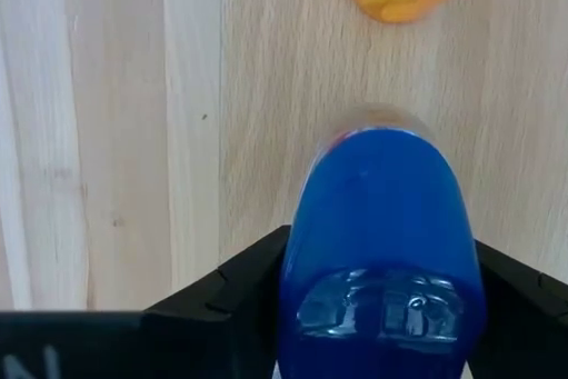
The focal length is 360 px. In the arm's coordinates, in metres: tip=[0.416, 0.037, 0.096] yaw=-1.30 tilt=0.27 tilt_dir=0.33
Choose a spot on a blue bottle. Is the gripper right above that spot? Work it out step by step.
Blue bottle: at (382, 258)
Where the gripper would land: (368, 245)
Offset right in the image ≈ -0.001 m
Offset up in the image ≈ 0.009 m (as if seen from straight overhead; perspective puts the point's pixel below the landing spot)
Image right, in the arm's axes = (cos(yaw), sin(yaw)) = (cos(-1.30), sin(-1.30)) = (0.267, -0.964)
Image up, in the arm's axes = (-sin(yaw), cos(yaw)) = (0.964, 0.267)
Move = offset right · image right + offset up · image up = -0.001 · (0.267, -0.964) + 0.009 · (0.964, 0.267) = (0.008, 0.003) m
New position = tip + move = (0.416, 0.037) + (0.008, 0.003) = (0.424, 0.040) m
Distance to move = √(0.008² + 0.003²) = 0.009 m
Lined up (within 0.02 m)? 0.009 < 0.02, so yes
